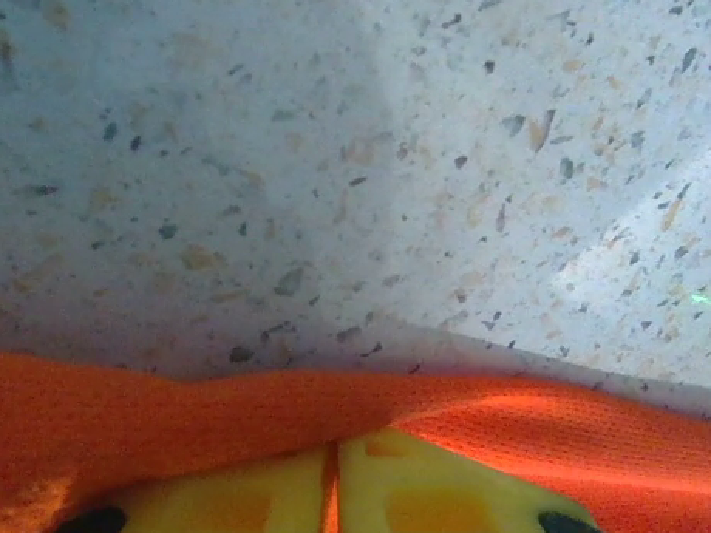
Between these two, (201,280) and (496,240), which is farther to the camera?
(496,240)

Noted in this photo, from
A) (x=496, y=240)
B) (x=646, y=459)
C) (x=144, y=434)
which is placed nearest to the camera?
(x=144, y=434)

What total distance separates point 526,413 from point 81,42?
9.3 centimetres

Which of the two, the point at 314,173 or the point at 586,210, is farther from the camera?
the point at 586,210

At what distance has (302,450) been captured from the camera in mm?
79

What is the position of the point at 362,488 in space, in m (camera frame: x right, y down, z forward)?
(0.001, 0.025, 0.069)

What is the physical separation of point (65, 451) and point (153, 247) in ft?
0.08

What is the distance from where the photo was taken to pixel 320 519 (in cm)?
6.5

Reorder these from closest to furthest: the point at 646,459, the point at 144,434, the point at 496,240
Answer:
the point at 144,434, the point at 496,240, the point at 646,459

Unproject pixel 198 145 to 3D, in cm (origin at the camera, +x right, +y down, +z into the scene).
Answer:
(-1.7, -1.3, 6.4)

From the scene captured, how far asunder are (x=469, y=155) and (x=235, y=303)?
37 millimetres

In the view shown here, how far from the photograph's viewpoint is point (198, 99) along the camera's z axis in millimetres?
62

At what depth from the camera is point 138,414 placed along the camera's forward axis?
0.07 meters

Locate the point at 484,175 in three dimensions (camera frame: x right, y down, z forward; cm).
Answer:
(1.8, -1.3, 8.6)

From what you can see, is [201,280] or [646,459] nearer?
[201,280]

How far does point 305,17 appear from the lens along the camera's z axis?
0.06m

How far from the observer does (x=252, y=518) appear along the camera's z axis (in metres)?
0.07

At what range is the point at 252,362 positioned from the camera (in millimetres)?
82

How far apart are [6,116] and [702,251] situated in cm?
12.3

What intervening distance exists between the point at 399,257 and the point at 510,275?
0.02 m

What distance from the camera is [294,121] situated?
2.67 inches

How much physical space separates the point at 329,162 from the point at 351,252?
0.01 metres

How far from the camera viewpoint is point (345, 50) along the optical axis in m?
0.07
